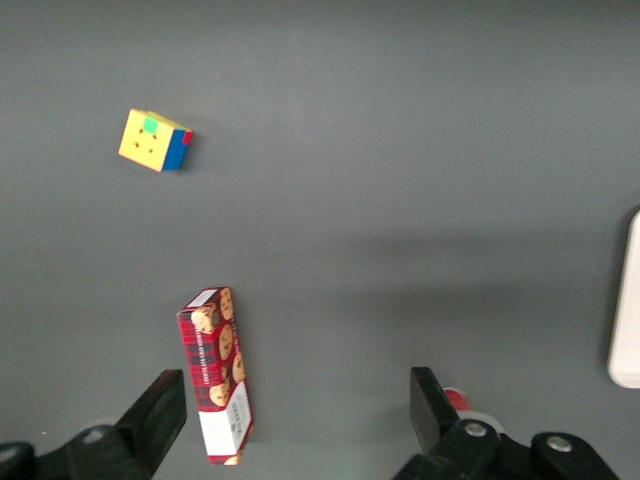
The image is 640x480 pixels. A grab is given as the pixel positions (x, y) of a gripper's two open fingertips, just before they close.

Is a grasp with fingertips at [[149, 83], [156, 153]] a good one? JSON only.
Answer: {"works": false, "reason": "finger_hits_object"}

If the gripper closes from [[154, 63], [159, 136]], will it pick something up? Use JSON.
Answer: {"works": false, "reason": "finger_hits_object"}

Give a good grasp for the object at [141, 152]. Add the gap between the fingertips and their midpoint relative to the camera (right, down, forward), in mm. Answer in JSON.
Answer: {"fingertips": [[156, 106], [163, 176]], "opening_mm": 89, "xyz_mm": [-215, -136, 510]}

